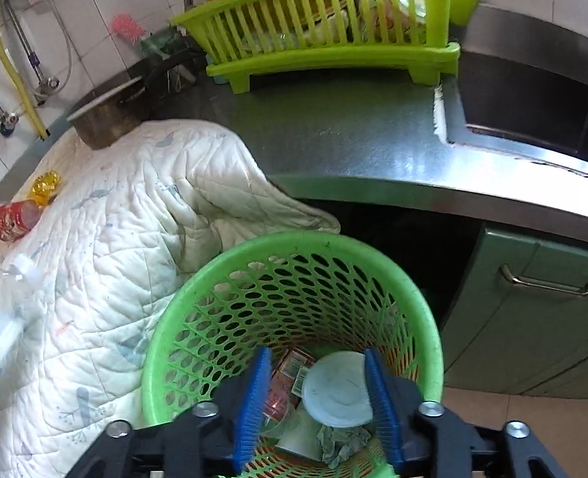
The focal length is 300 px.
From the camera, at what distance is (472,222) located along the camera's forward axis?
10.44 inches

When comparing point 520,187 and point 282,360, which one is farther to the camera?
point 282,360

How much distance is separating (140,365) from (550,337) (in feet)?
1.856

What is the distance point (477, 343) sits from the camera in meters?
0.411

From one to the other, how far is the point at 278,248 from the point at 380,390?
23.6 centimetres

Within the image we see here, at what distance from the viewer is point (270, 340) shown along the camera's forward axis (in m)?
0.409

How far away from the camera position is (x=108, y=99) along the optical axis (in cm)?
43.6

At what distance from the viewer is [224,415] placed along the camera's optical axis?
7.2cm

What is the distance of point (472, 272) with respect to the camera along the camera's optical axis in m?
0.286

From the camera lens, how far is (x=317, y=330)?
418 mm

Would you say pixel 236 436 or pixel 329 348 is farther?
pixel 329 348

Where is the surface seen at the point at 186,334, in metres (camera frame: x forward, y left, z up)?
(0.298, 0.118, -0.100)

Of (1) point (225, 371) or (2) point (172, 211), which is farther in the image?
(1) point (225, 371)

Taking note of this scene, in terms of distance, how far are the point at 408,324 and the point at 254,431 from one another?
7.62 inches

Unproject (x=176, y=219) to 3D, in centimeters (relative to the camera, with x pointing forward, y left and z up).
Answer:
(31.2, 12.8, 2.4)

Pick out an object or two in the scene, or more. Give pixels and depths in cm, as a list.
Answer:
- pale round lid [340,397]: 31.1 cm
- steel counter [364,142]: 28.5 cm
- green basket [291,297]: 36.8 cm

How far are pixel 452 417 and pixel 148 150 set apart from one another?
45.3cm

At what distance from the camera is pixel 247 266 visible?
0.320 m
